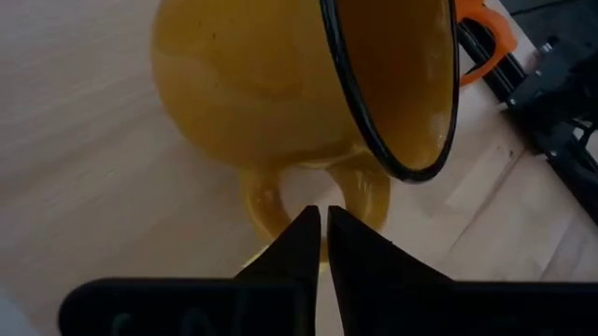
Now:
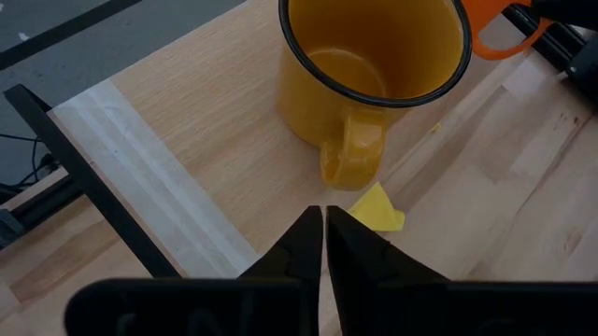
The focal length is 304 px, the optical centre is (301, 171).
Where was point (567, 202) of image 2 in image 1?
[497, 239]
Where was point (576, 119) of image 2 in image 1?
[511, 153]
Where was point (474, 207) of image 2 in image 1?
[406, 244]
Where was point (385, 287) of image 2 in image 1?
on the gripper
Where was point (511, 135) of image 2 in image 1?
[451, 165]
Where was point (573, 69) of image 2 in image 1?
[513, 101]
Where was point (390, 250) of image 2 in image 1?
on the gripper
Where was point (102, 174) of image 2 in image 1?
out of view
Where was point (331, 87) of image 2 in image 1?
moved
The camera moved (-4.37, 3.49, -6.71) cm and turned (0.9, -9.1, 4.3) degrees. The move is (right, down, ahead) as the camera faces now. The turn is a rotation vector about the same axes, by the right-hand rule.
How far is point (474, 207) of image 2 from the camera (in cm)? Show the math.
In image 1: (406, 244)
Lens distortion: small
Corrected for the turn = (406, 244) rotated by (-0.9, 9.1, -4.3) degrees = (470, 244)
Disparity in y = 244 − 207 = 37 px
Pixels from centre = 244 − 171 = 73 px
Depth = (focal length × move down − pixels from centre × move ahead) / disparity = (304 × 3.49 − 73 × (-6.71)) / 37 = (1060.96 − (-489.83)) / 37 = 1550.79 / 37 = 41.9 cm
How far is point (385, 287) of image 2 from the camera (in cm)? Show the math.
In image 1: it moves with the camera, so can't triangulate
Depth ≈ 5.7 cm
